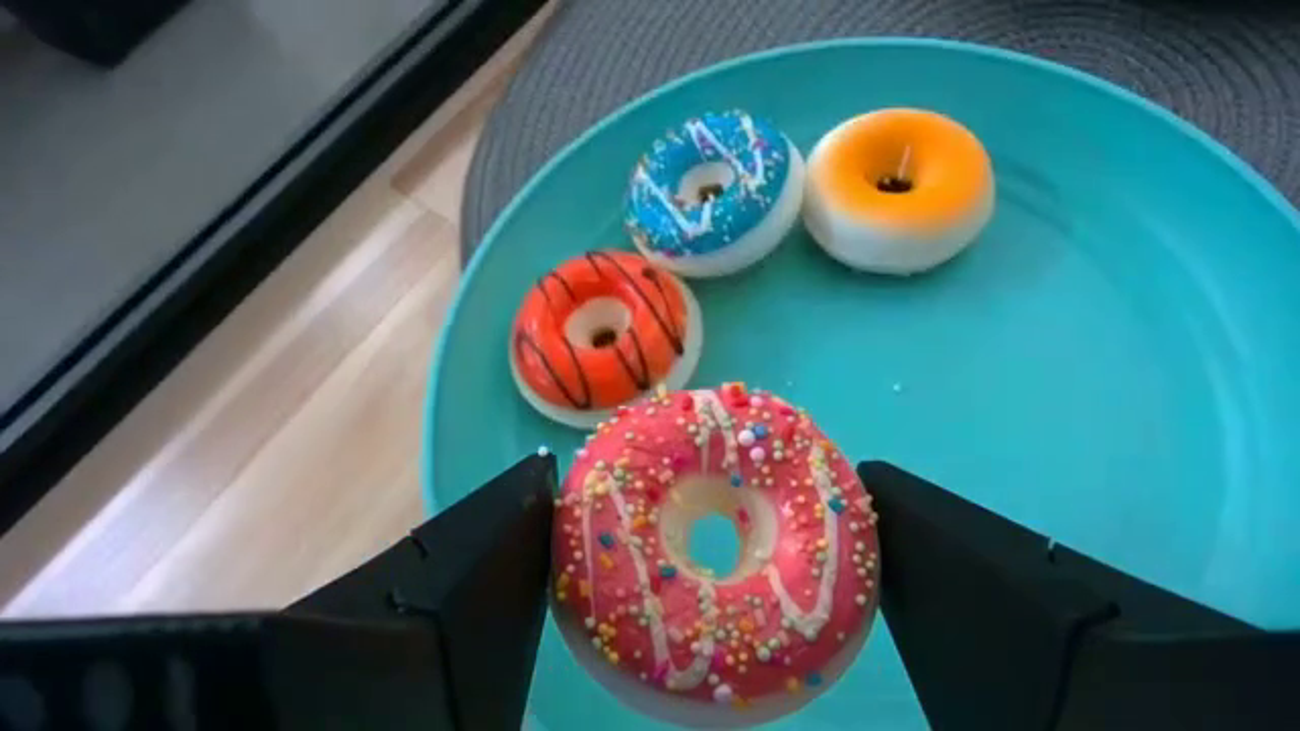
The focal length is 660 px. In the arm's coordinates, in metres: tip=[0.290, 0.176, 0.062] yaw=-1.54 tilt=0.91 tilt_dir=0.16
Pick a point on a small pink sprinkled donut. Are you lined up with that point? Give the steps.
Small pink sprinkled donut: at (716, 650)
Spot straight below the gripper: (717, 485)
Error right in the image ≈ 0.000 m
Error up in the image ≈ -0.028 m
Image right, in the arm's axes = (cos(yaw), sin(yaw)) = (cos(-1.54), sin(-1.54)) = (0.031, -1.000)
Image up, in the arm's axes = (-sin(yaw), cos(yaw)) = (1.000, 0.031)
Move = error right × image right + error up × image up = 0.000 × (0.031, -1.000) + (-0.028) × (1.000, 0.031) = (-0.028, -0.001) m
New position = tip + move = (0.290, 0.176) + (-0.028, -0.001) = (0.262, 0.175) m
Distance to move = √((-0.028)² + (-0.001)²) = 0.028 m
Lined up (within 0.02 m)? 0.028 ≥ 0.02, so no
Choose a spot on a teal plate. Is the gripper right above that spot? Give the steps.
Teal plate: at (1063, 374)
Spot straight below the gripper: (717, 485)
Error right in the image ≈ 0.080 m
Error up in the image ≈ 0.040 m
Image right, in the arm's axes = (cos(yaw), sin(yaw)) = (cos(-1.54), sin(-1.54)) = (0.031, -1.000)
Image up, in the arm's axes = (-sin(yaw), cos(yaw)) = (1.000, 0.031)
Move = error right × image right + error up × image up = 0.080 × (0.031, -1.000) + 0.040 × (1.000, 0.031) = (0.042, -0.079) m
New position = tip + move = (0.290, 0.176) + (0.042, -0.079) = (0.332, 0.097) m
Distance to move = √(0.042² + (-0.079)²) = 0.089 m
Lined up (within 0.02 m)? 0.089 ≥ 0.02, so no
